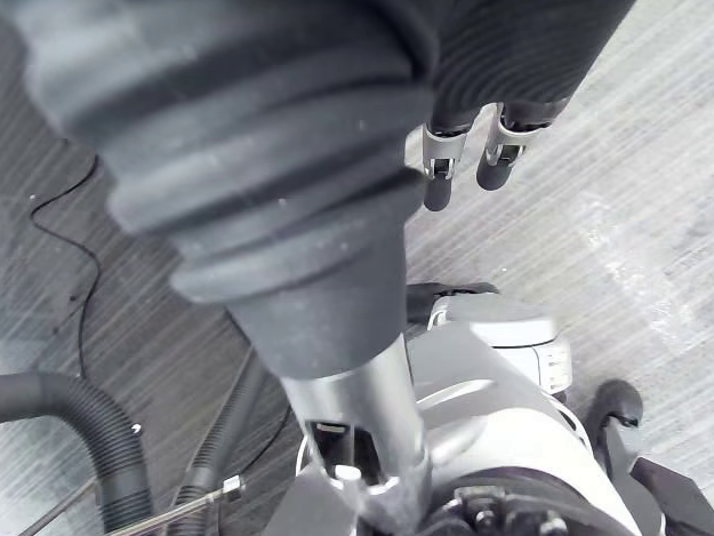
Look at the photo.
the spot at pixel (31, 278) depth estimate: 869 millimetres
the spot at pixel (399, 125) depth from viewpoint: 68 millimetres
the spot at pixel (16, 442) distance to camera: 928 millimetres
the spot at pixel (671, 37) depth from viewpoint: 534 millimetres
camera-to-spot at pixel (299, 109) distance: 60 millimetres
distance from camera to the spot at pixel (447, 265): 612 millimetres
